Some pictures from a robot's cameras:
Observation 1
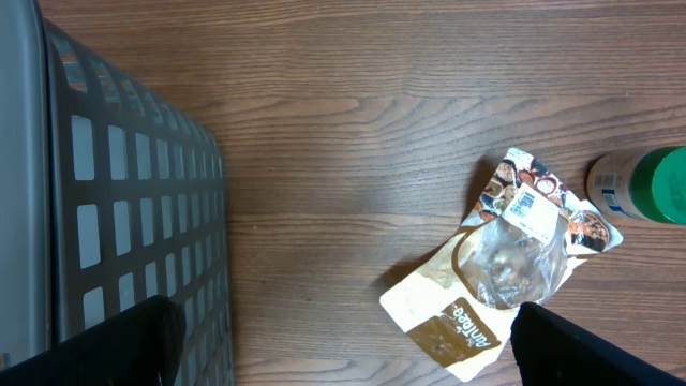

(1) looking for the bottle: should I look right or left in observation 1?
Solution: Right
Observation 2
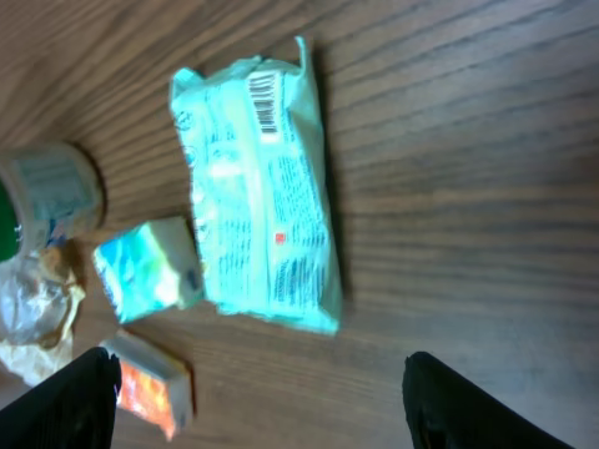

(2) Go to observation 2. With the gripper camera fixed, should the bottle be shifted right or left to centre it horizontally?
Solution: Right
